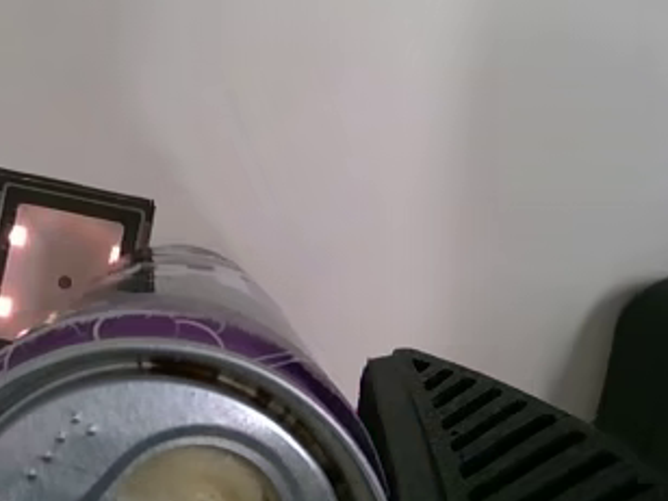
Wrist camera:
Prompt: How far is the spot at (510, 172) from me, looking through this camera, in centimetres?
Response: Approximately 25.4 cm.

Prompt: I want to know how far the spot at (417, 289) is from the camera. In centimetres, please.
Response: 25.2 cm or so.

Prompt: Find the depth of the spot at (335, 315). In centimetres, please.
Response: I'd say 24.8 cm.

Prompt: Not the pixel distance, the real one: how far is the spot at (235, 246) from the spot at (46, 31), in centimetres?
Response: roughly 8.0 cm

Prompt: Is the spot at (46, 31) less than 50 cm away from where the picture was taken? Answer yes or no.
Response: Yes

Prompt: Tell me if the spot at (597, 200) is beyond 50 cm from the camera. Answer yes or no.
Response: No

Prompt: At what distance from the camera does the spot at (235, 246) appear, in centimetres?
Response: It's 24.2 cm away.

